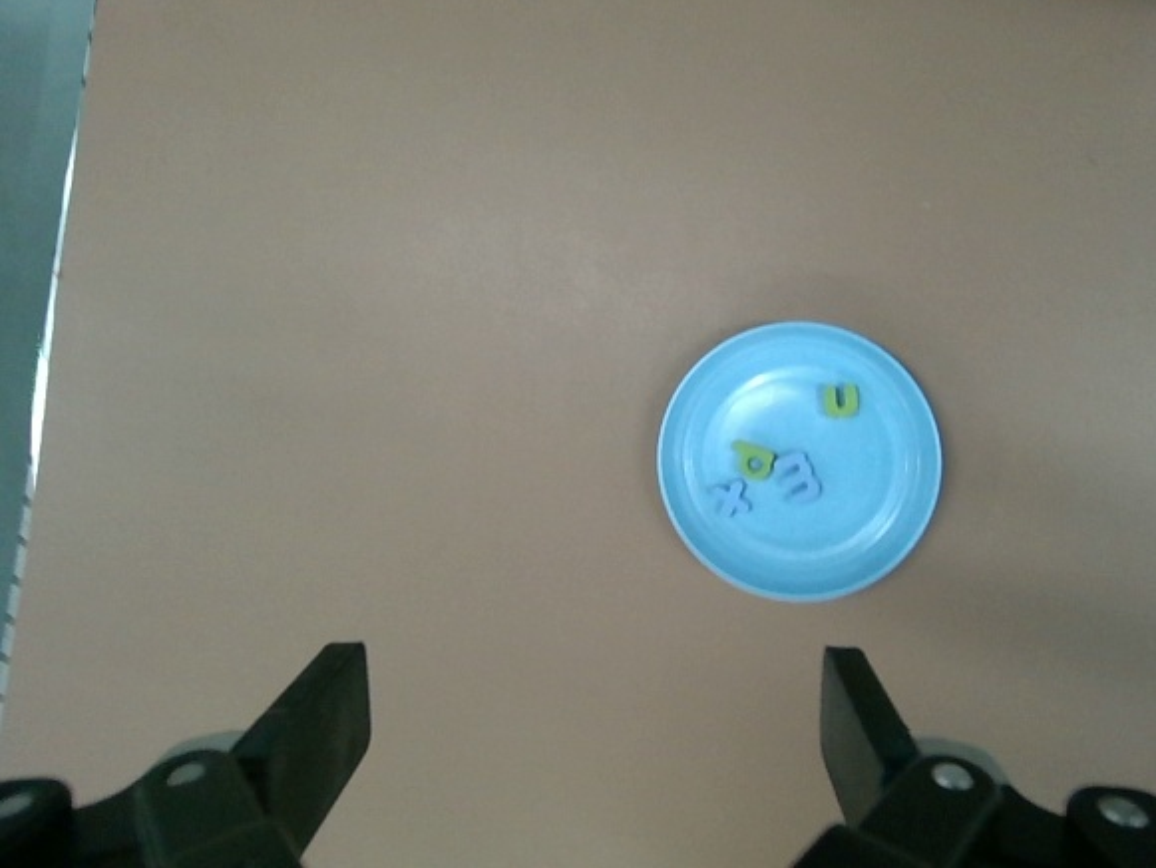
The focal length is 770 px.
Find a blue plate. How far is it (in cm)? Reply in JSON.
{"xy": [798, 438], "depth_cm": 56.8}
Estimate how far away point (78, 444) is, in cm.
70.6
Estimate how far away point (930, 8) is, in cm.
54.3
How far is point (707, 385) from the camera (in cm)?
57.2
